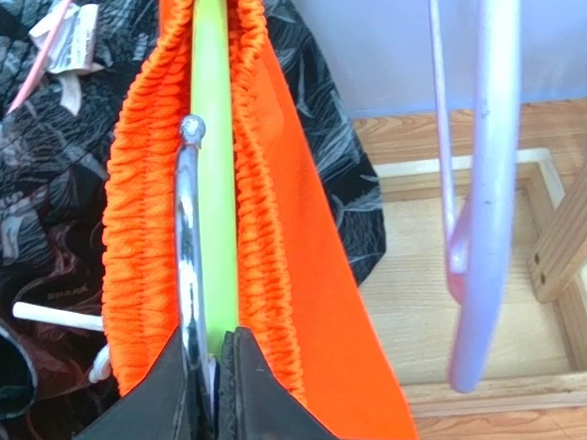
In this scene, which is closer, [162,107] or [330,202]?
[162,107]

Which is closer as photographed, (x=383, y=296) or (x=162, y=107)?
(x=162, y=107)

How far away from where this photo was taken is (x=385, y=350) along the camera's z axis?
0.600 metres

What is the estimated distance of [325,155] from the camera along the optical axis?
24.14 inches

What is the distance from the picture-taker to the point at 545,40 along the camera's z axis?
0.692 m

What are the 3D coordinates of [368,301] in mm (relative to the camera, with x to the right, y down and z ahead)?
(70, 79, 626)

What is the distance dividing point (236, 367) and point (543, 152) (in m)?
0.605

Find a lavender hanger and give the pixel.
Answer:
(484, 141)

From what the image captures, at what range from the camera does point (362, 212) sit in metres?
0.641

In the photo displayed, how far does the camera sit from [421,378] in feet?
1.920

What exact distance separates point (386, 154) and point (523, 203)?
0.149 m

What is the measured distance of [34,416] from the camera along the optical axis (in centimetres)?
33.5

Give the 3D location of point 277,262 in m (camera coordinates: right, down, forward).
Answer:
(-0.005, 0.011, 0.167)

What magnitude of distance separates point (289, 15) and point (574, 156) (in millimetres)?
356

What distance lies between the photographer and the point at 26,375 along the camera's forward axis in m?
0.318

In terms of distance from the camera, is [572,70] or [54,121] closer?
[54,121]

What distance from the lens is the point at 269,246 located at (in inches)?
6.57

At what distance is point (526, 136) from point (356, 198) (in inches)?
8.81
